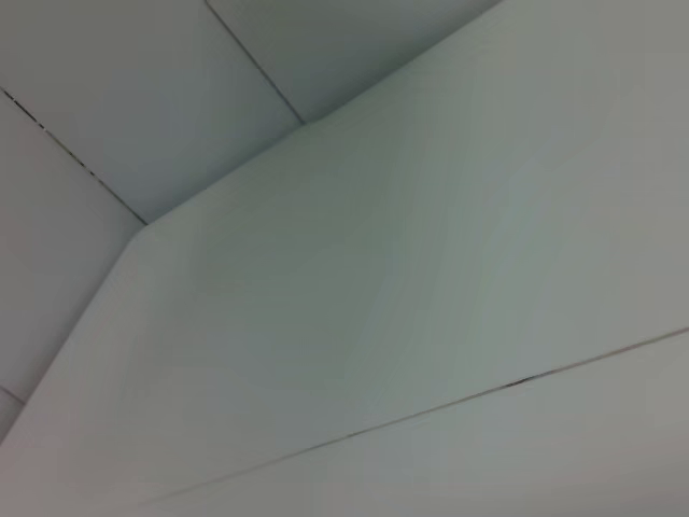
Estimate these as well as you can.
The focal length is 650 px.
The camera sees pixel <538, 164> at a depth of 0.489 metres.
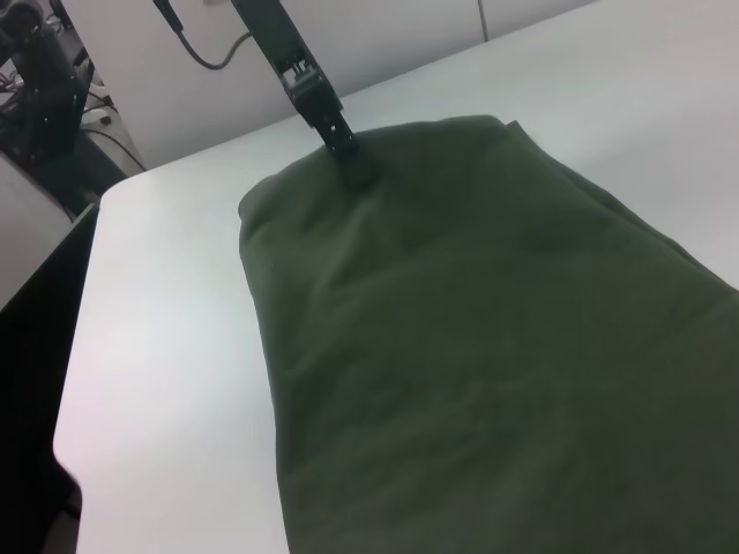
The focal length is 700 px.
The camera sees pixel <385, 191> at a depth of 0.503 metres.
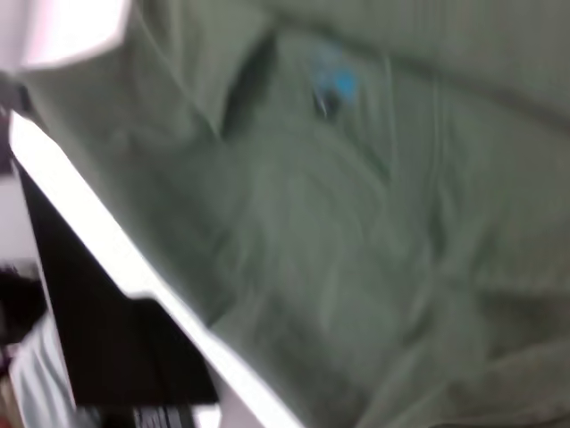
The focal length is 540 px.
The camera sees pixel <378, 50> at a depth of 0.298 metres.
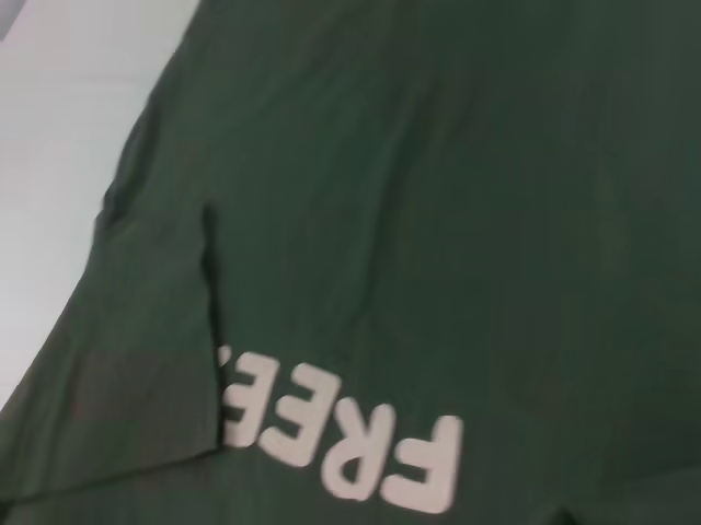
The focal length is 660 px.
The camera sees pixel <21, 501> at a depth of 0.423 metres.
